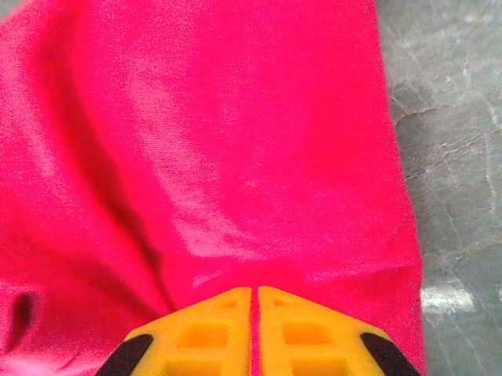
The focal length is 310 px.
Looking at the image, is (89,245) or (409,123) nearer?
(409,123)

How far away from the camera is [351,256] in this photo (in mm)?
114

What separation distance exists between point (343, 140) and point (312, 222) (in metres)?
0.032

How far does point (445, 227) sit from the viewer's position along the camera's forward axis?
0.353ft

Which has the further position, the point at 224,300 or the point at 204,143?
the point at 204,143

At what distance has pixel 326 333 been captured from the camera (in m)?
0.069

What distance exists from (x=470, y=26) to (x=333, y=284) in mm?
97

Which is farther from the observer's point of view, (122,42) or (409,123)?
(122,42)

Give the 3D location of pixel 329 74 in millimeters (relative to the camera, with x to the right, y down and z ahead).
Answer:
(27, -39, 108)

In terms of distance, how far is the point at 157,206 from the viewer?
0.131 m

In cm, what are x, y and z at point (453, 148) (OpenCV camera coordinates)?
(6.7, -1.3, 10.2)

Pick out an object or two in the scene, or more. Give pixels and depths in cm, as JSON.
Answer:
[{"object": "red cloth", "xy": [235, 141], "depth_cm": 11.9}]

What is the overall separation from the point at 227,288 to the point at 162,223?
3.9 cm

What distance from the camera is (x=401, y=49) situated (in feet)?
0.337

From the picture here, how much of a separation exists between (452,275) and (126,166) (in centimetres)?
13.6

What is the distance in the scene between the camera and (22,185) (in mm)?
142

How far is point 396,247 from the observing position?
0.359 feet

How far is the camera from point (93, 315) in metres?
0.141
